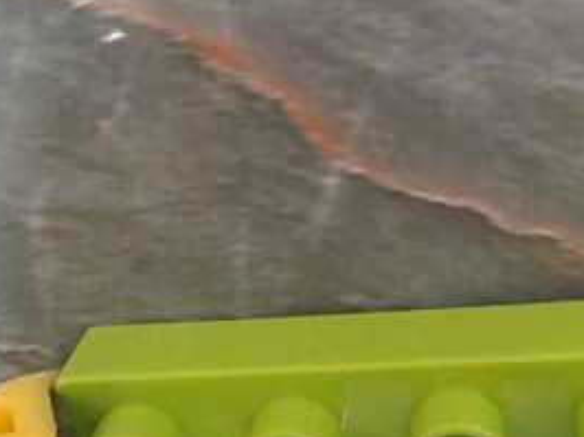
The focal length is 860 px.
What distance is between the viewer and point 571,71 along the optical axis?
80 millimetres

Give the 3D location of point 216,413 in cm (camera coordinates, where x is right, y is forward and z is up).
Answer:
(-0.7, 9.0, -1.9)

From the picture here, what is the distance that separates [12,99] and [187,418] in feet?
0.119

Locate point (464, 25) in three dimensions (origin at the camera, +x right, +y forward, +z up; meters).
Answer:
(0.016, 0.079, 0.018)

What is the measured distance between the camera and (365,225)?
0.090 meters

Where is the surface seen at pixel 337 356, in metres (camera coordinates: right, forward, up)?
(0.005, 0.088, -0.014)

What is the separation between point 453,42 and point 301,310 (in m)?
0.034

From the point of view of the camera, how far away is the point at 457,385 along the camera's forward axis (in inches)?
3.36

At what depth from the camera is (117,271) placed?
95 millimetres

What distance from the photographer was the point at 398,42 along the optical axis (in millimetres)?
81

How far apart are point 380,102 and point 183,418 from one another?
0.037 m

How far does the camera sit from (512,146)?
3.31 inches

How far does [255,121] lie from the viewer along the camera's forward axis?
0.086 meters

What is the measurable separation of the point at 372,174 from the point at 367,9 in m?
0.017

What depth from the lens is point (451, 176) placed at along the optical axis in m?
0.086

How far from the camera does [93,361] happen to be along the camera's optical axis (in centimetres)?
9.3

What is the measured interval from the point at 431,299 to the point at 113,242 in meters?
0.034

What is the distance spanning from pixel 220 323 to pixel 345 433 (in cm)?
1.8
